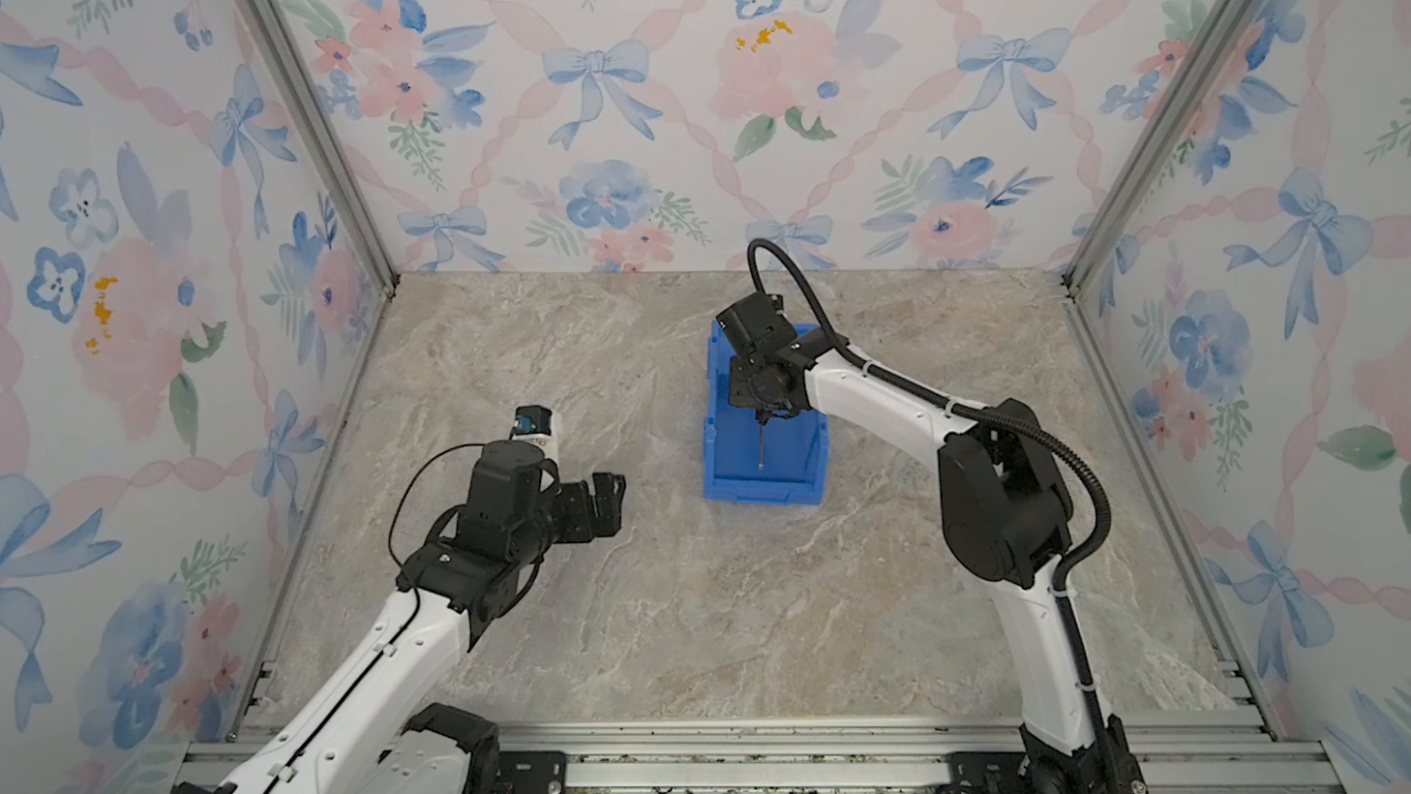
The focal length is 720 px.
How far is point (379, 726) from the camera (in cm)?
48.5
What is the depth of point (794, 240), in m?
1.208
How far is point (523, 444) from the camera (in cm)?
67.7
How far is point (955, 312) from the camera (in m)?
1.181
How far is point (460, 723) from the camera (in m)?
0.675
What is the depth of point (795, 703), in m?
0.815
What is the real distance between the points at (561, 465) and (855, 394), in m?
0.481
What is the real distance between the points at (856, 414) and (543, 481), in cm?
30.0
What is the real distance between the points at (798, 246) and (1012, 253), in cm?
36.5
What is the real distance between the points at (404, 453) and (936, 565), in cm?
73.3
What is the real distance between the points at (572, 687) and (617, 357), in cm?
47.8
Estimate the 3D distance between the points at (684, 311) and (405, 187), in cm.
47.6
